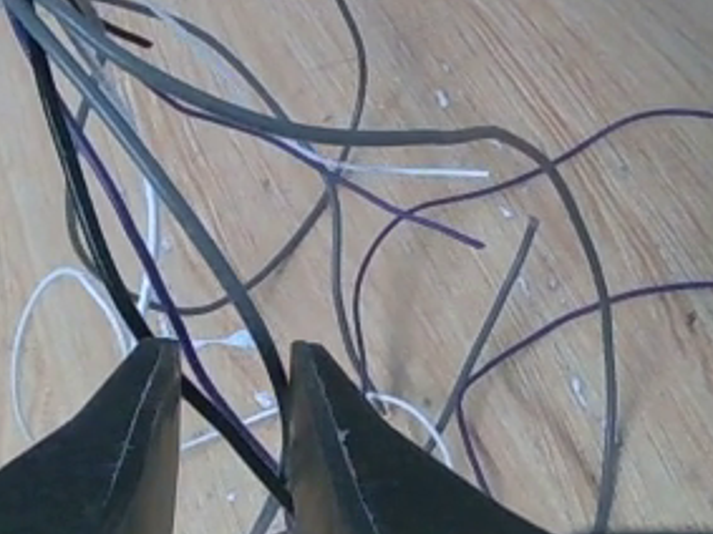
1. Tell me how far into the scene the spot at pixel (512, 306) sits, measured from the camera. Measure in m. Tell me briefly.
Roughly 0.322 m.
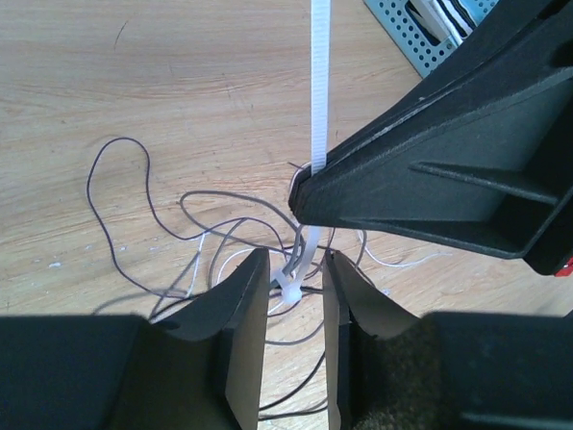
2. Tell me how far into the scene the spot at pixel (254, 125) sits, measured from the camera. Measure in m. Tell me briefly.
Roughly 0.438 m.
